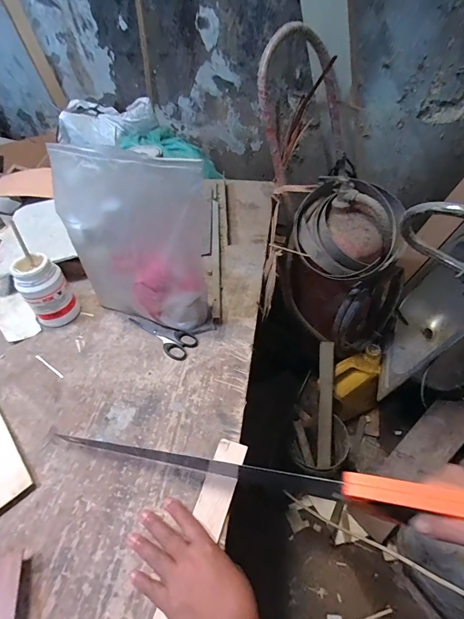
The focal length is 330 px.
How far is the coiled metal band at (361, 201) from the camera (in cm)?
89.6
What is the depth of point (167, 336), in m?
0.64
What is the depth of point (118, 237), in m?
0.52
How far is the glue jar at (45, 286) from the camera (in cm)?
63.3
